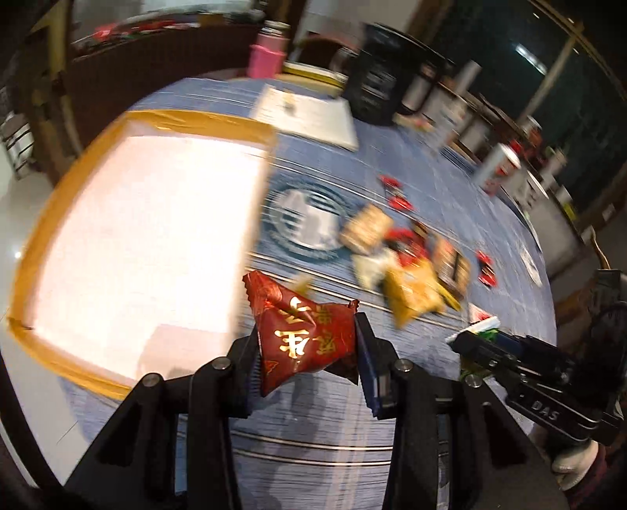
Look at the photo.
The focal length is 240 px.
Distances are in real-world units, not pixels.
<question>Work out how far pixel (328, 416) is from pixel (162, 287).</question>
<answer>~17.4 centimeters</answer>
<question>Can you tell me whether pixel (420, 142) or pixel (135, 195) is closer to the camera?</question>
<answer>pixel (135, 195)</answer>
<question>Find out if pixel (140, 253) is farther than 24 centimeters from the camera
Write 1 for yes and 0 for no.</question>
<answer>0</answer>
<question>So how far is pixel (257, 219) from pixel (140, 253)?</question>
<answer>~12.3 centimeters</answer>
<question>Depth of pixel (257, 219) from the viewer?</question>
<answer>~24.1 centimeters</answer>
<question>Guess how far pixel (238, 335) is from the lens.</question>
<answer>~18.0 centimeters</answer>
